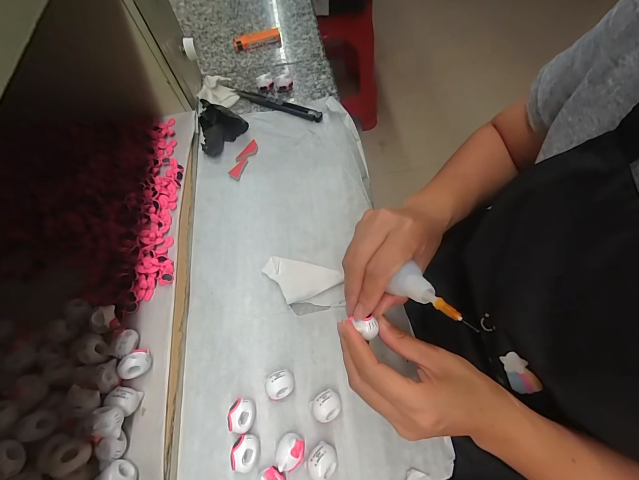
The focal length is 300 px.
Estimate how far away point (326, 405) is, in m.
0.25
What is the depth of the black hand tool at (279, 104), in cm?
42.6
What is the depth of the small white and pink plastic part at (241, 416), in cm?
25.7
